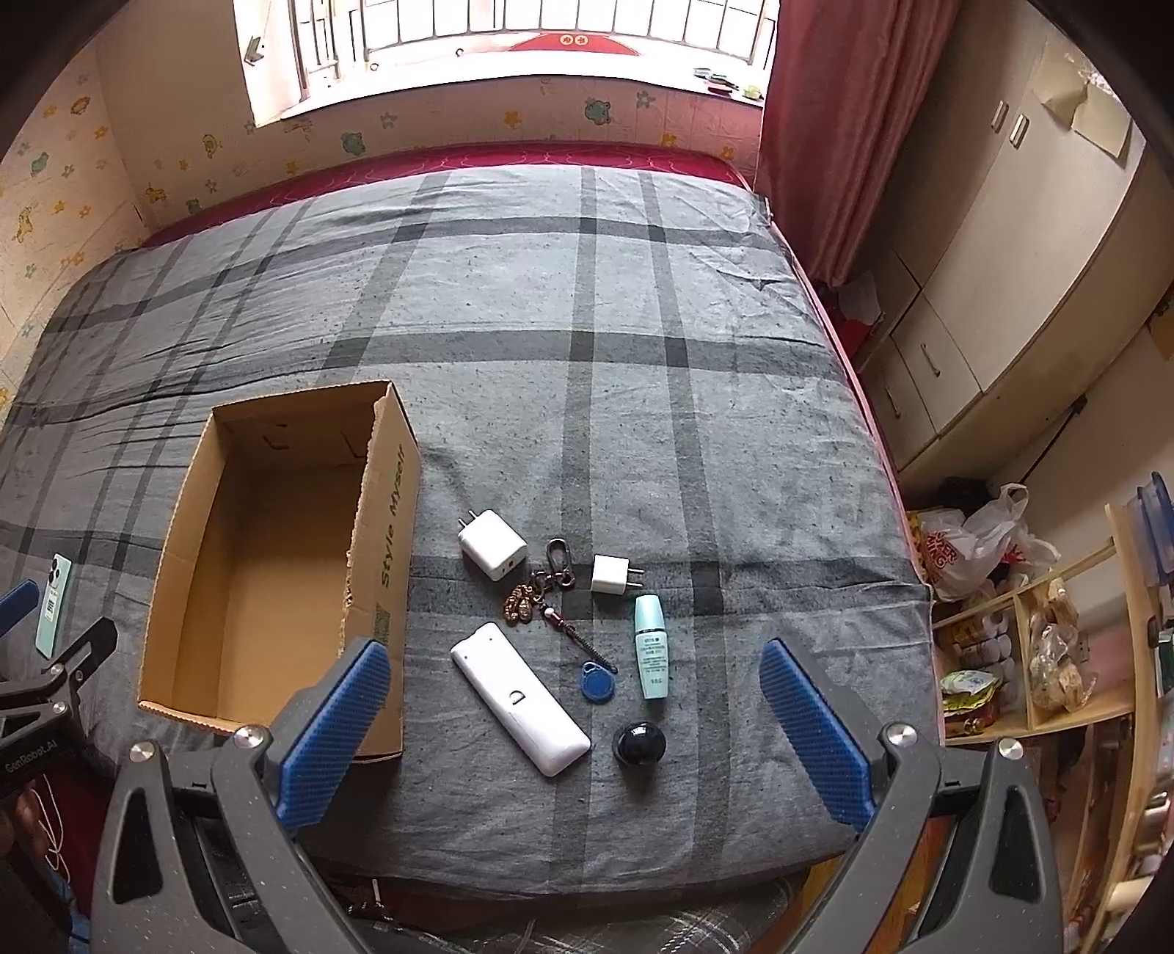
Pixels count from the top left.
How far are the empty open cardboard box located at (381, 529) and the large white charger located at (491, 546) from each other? Approx. 100 millimetres
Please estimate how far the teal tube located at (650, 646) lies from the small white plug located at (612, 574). Approx. 69 millimetres
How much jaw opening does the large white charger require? Approx. 61 millimetres
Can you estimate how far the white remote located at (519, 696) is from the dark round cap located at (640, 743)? Approx. 102 millimetres
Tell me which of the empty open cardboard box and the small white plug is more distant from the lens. The small white plug
